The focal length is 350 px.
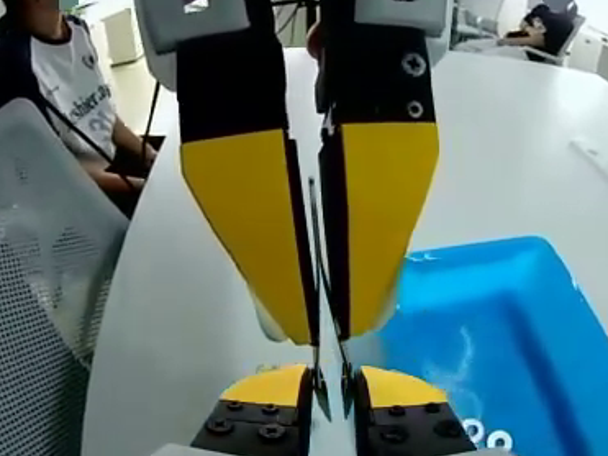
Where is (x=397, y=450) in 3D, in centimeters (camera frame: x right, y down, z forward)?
(1.9, 4.9, 6.2)

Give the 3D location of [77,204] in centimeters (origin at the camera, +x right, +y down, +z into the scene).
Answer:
(-19.6, -1.8, 25.3)

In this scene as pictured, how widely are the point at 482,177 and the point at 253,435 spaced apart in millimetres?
343

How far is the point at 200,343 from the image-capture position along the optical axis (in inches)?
8.29

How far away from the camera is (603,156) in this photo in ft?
1.202

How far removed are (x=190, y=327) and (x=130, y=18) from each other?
421.6 cm

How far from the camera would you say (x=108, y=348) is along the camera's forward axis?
0.204m

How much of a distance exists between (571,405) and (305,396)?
0.604 feet

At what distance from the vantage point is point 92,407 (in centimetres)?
17.1

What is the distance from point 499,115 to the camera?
1.459 feet

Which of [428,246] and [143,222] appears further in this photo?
[143,222]

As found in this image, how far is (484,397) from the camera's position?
16.8 centimetres

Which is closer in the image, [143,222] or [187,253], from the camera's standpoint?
[187,253]

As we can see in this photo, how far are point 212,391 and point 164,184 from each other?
0.227m

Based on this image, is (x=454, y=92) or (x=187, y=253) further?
(x=454, y=92)

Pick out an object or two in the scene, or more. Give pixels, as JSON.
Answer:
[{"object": "tweezers", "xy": [344, 369]}]

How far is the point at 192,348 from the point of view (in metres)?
0.208

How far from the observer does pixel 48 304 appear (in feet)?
0.676
